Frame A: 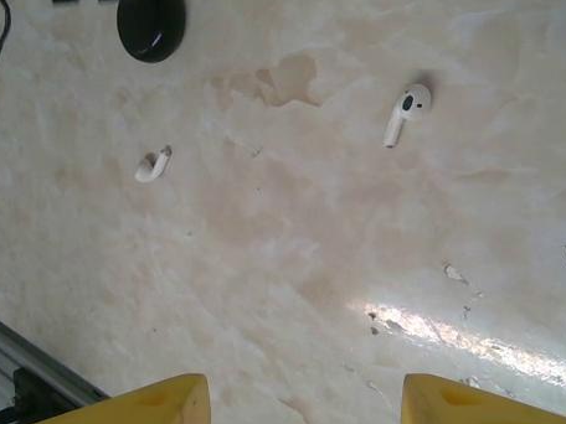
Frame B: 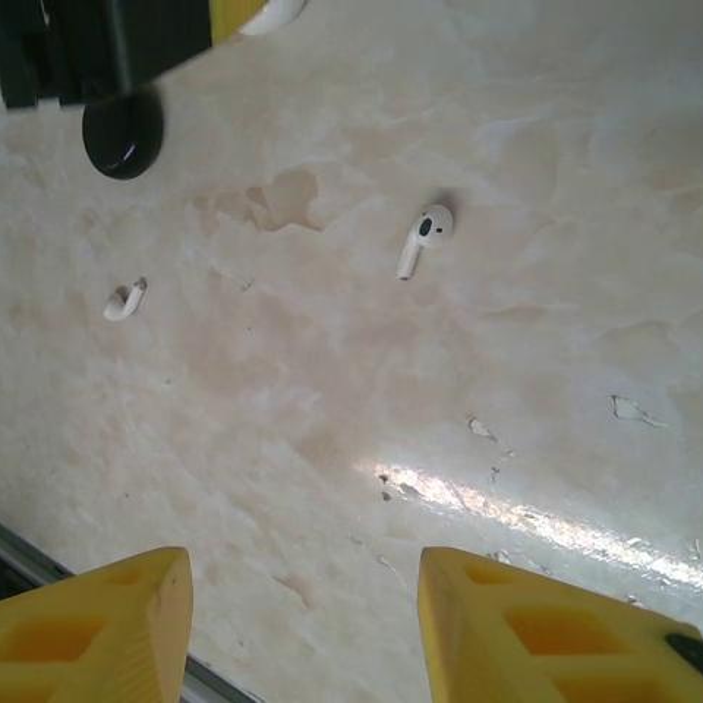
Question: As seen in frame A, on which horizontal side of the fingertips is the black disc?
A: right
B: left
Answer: B: left

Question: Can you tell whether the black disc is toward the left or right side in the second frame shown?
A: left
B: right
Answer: A: left

